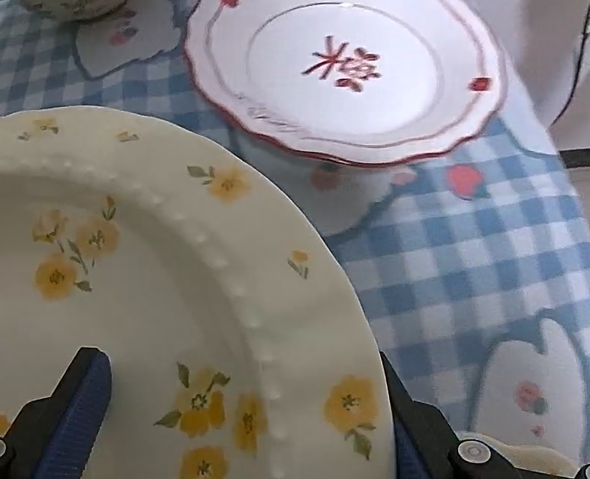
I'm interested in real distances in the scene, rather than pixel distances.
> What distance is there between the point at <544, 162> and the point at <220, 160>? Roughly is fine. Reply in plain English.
Taking depth into account, the point at <544, 162> and the point at <220, 160> are 202 mm apart.
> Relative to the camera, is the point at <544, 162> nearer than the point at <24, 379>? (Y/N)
N
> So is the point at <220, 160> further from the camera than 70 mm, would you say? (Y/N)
Y
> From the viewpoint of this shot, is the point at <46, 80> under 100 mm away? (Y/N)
N
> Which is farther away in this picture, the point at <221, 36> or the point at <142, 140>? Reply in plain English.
In terms of distance to the camera, between the point at <221, 36> and the point at <142, 140> the larger belongs to the point at <221, 36>.
